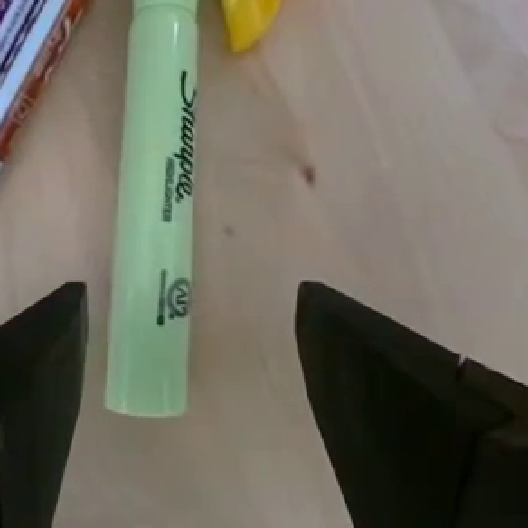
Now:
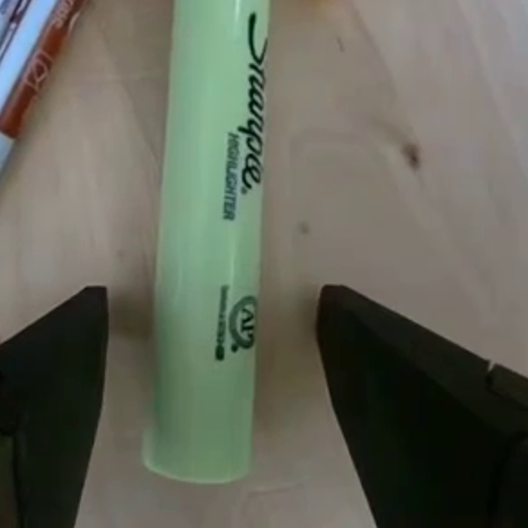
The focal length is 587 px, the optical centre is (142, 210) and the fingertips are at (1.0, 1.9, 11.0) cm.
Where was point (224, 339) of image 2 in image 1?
[163, 310]
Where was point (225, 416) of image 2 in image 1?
[165, 367]
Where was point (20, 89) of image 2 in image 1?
[7, 124]
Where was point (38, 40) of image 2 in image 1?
[21, 86]
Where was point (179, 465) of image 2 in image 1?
[130, 403]
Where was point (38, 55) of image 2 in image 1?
[21, 97]
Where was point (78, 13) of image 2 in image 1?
[52, 66]
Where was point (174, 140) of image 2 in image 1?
[126, 163]
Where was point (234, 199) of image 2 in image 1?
[170, 206]
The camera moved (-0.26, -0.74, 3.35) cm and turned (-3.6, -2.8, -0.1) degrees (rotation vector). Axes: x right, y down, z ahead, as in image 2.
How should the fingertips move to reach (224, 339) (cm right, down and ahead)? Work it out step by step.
Match in image 1: (163, 310)
Lens distortion: small
Corrected for the turn = (163, 310) rotated by (3.6, 2.8, 0.1) degrees = (191, 273)
Parallax in y = 273 − 339 = -66 px
Pixels from centre = 273 − 210 = 63 px
Depth = (focal length × move down − pixels from centre × move ahead) / parallax = (587 × (-0.74) − 63 × 3.35) / (-66) = (-434.38 − 211.05) / (-66) = -645.43 / (-66) = 9.8 cm
Right of the camera = (x − centre x) × depth / focal length = (224 − 142) × 9.8 / 587 = 1.4 cm
Down from the camera = (y − centre y) × depth / focal length = (339 − 210) × 9.8 / 587 = 2.2 cm
From the fingertips = (right, down, depth) − fingertips = (1.4, 2.2, 9.8) − (1.0, 1.9, 11.0) = (0.4, 0.3, -1.2) cm
Is that point where the fingertips would close? yes
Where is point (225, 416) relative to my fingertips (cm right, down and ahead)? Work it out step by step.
Match in image 1: (165, 367)
Lens distortion: small
Corrected for the turn = (165, 367) rotated by (3.6, 2.8, 0.1) degrees = (193, 329)
Parallax in y = 329 − 416 = -87 px
Pixels from centre = 329 − 210 = 119 px
Depth = (focal length × move down − pixels from centre × move ahead) / parallax = (587 × (-0.74) − 119 × 3.35) / (-87) = (-434.38 − 398.65) / (-87) = -833.03 / (-87) = 9.6 cm
Right of the camera = (x − centre x) × depth / focal length = (225 − 142) × 9.6 / 587 = 1.4 cm
Down from the camera = (y − centre y) × depth / focal length = (416 − 210) × 9.6 / 587 = 3.4 cm
From the fingertips = (right, down, depth) − fingertips = (1.4, 3.4, 9.6) − (1.0, 1.9, 11.0) = (0.4, 1.5, -1.4) cm
Is that point where the fingertips would close? yes
